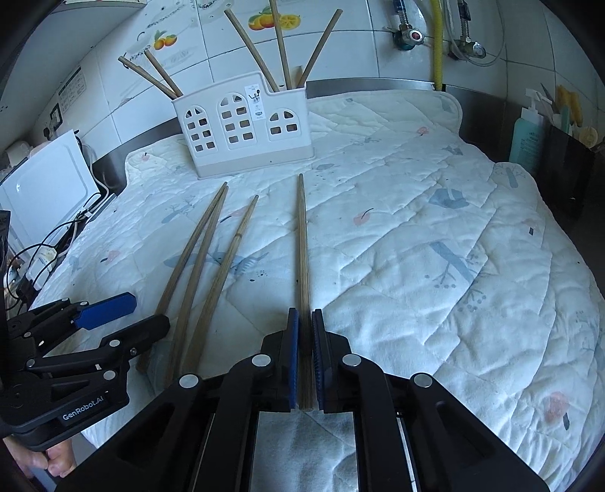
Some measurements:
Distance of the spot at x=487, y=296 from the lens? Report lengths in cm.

11.3 centimeters.

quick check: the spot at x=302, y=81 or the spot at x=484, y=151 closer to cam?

The spot at x=302, y=81.

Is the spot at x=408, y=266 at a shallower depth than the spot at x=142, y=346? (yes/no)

No.

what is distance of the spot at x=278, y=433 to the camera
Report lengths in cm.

8.4 centimeters.

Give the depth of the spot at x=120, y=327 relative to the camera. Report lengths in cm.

14.4 centimeters.

